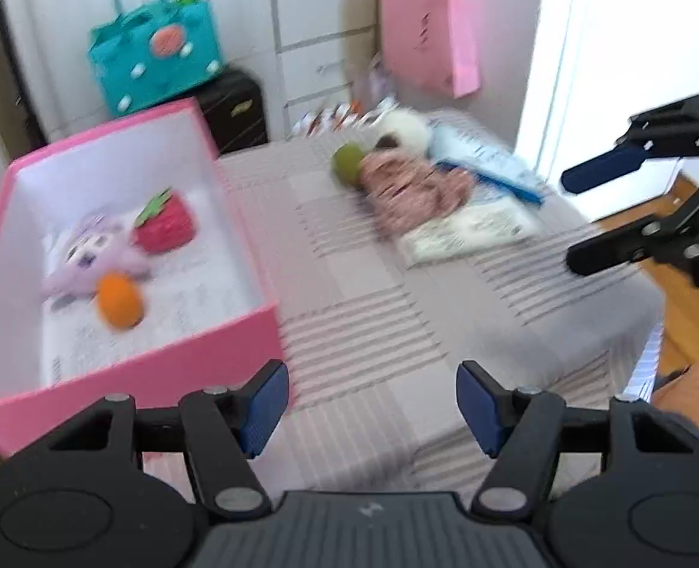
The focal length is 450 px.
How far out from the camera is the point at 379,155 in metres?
0.383

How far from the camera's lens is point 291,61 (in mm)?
1222

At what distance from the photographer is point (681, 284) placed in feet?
3.952

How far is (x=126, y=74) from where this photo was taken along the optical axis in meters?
0.820

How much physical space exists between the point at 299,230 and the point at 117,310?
0.607ft

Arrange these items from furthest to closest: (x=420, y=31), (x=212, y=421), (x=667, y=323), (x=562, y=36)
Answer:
(x=667, y=323)
(x=420, y=31)
(x=562, y=36)
(x=212, y=421)

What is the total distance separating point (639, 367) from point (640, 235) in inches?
9.75

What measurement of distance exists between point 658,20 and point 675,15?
103 millimetres

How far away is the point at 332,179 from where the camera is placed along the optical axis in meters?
0.480

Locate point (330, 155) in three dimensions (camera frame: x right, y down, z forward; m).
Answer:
(-0.023, -0.150, 0.512)

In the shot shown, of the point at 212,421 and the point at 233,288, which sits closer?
the point at 212,421

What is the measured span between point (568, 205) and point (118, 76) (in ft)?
2.967

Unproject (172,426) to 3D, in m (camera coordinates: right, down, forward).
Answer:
(-0.039, 0.031, 0.090)

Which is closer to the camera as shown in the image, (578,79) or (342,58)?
(578,79)

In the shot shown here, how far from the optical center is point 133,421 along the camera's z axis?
8.5cm

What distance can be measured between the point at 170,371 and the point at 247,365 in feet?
0.143

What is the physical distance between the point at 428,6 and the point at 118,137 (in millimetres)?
877

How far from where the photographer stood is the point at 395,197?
0.378 meters

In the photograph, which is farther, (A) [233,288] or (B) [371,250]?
(B) [371,250]

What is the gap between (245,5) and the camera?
1.023m

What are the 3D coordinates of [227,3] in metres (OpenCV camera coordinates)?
(-0.331, -0.737, 0.993)

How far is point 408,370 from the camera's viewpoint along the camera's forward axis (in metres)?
0.319

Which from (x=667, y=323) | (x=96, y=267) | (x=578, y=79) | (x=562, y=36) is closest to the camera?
(x=96, y=267)
